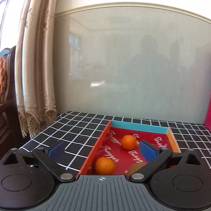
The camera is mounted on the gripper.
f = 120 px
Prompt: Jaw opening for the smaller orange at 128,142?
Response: Roughly 1.5 inches.

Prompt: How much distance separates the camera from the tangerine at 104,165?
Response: Roughly 8.0 inches.

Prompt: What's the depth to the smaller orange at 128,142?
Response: Roughly 11.3 inches.

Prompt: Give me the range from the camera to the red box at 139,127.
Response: Roughly 12.6 inches.

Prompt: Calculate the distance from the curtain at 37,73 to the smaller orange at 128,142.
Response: Roughly 20.1 inches.

